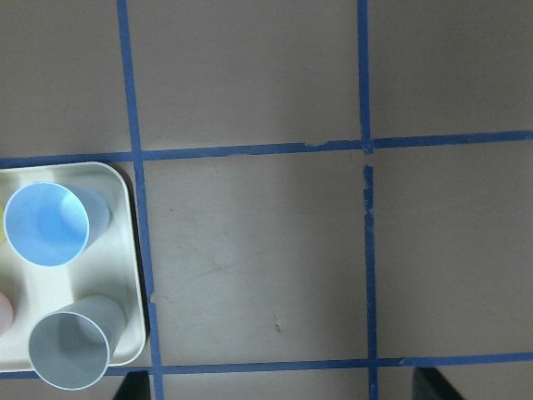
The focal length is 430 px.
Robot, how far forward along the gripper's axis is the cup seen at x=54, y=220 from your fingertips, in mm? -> 295 mm
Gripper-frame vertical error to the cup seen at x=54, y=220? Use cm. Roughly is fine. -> 3 cm up
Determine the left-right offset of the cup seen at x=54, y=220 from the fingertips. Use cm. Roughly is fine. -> 22 cm to the left
